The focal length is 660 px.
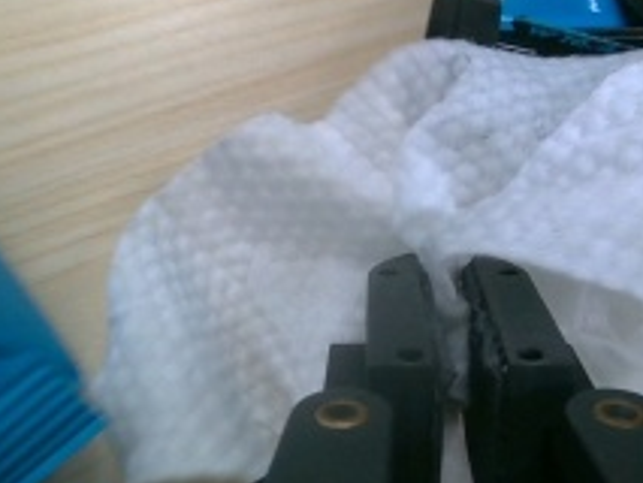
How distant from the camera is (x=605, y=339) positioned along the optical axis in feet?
0.274

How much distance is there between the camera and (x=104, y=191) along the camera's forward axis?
13.3cm

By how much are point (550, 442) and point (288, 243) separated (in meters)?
0.046

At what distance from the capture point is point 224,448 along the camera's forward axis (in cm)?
9.1

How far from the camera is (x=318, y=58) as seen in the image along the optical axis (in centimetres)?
15.7

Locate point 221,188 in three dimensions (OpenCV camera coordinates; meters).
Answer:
(-0.014, -0.008, 0.099)

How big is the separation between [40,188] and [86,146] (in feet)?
0.041

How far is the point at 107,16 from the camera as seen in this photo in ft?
0.512

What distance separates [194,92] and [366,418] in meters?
0.104

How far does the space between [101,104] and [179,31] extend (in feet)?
0.089

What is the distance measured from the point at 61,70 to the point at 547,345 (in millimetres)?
121

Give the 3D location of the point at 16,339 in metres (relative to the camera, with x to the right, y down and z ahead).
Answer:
(-0.033, 0.011, 0.073)

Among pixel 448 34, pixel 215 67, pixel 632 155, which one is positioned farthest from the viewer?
pixel 215 67

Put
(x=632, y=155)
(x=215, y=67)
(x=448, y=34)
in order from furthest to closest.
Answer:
1. (x=215, y=67)
2. (x=448, y=34)
3. (x=632, y=155)

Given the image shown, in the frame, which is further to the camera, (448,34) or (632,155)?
(448,34)

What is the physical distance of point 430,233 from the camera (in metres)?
0.092

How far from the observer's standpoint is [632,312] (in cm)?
8.3

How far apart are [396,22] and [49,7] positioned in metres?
0.081

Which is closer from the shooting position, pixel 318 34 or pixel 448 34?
pixel 448 34

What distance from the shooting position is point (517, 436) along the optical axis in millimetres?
67

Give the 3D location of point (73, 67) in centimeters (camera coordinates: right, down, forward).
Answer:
(-5.3, -3.7, 14.8)

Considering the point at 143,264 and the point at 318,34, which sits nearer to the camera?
the point at 143,264

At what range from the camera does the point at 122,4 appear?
158mm
